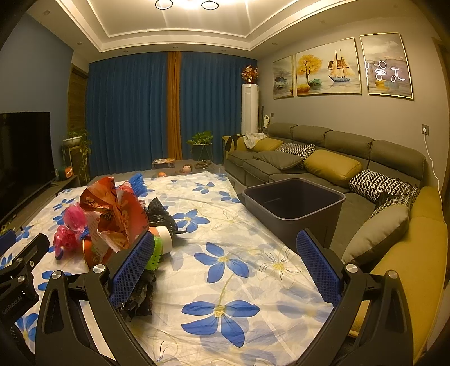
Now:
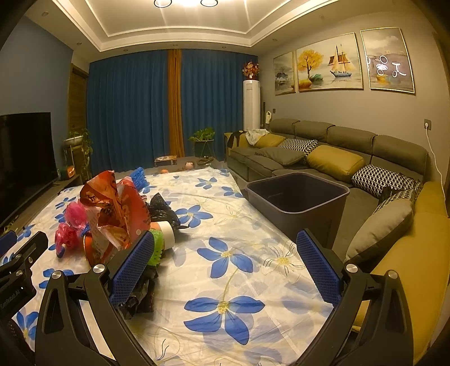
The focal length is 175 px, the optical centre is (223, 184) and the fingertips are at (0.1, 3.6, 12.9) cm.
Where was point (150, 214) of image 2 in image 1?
[149, 219]
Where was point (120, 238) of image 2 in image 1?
[120, 243]
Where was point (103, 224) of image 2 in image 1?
[103, 229]
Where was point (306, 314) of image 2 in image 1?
[300, 318]
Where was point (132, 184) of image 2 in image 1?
[131, 190]
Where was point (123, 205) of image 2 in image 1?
[122, 211]
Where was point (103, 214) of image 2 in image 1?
[102, 219]
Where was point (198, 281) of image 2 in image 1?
[195, 285]
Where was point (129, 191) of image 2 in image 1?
[128, 197]
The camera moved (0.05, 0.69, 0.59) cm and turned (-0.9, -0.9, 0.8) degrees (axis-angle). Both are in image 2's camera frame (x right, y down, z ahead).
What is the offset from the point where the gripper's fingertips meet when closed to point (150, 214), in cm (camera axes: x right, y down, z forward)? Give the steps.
Same point in image 1: (149, 219)
Lens distortion: small
With the camera's turn undone = (149, 219) rotated by (0.9, 0.9, -0.8) degrees = (153, 217)
Parallax in x = 153 - 150 = 3 px, too small to triangulate
Estimated depth: about 33.9 cm
Right of the camera: about -15.2 cm
Down from the camera: about 6.3 cm
Offset = (right, down, depth) - fingertips = (-15.2, 6.3, 33.9) - (0.1, 3.6, 12.9) = (-15.3, 2.7, 21.0) cm
Would closing now pinch that exact spot? no
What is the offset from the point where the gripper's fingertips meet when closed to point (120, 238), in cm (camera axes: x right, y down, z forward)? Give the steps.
Same point in image 1: (120, 243)
Lens distortion: too large to triangulate
Estimated depth: about 20.9 cm
Right of the camera: about -14.7 cm
Down from the camera: about 7.7 cm
Offset = (right, down, depth) - fingertips = (-14.7, 7.7, 20.9) - (0.1, 3.6, 12.9) = (-14.8, 4.1, 8.0) cm
Would closing now pinch that exact spot? no
